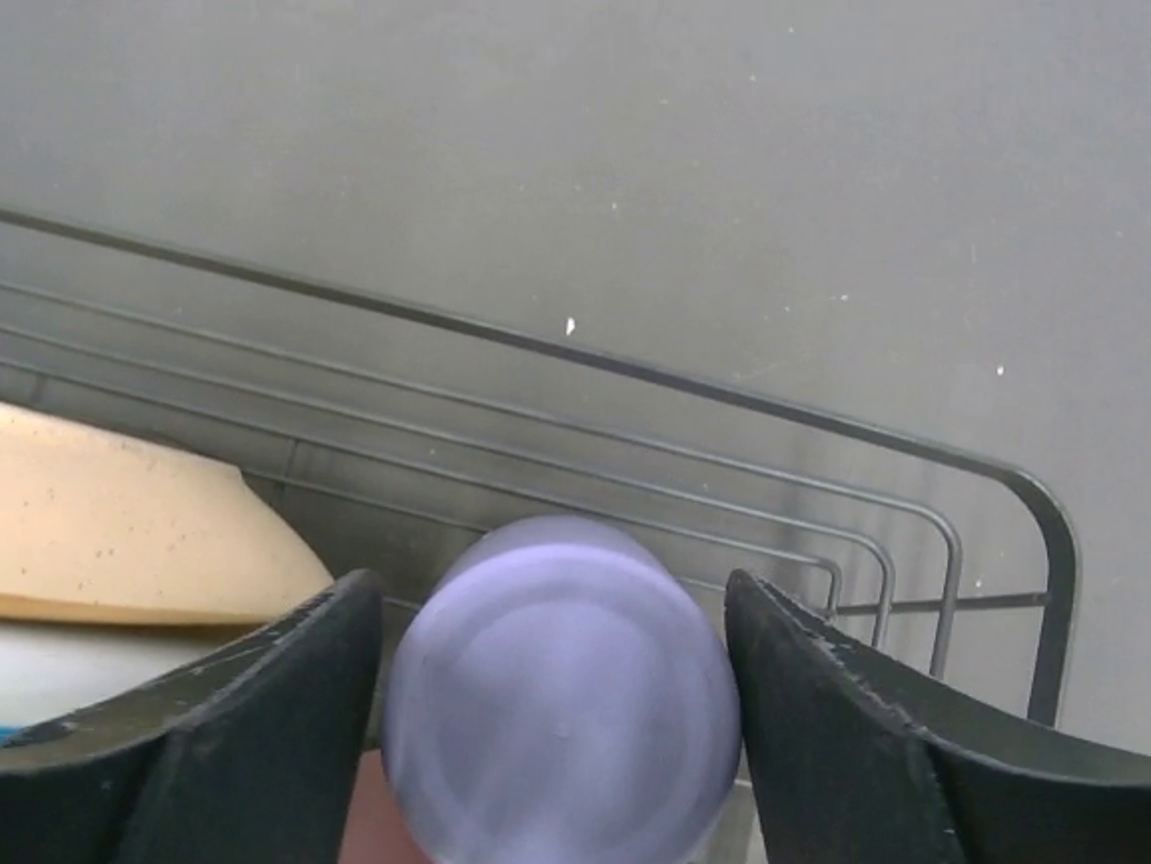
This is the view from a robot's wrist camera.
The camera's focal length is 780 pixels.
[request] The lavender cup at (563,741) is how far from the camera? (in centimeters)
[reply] 12.5 cm.
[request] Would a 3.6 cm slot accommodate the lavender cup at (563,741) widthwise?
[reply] No.
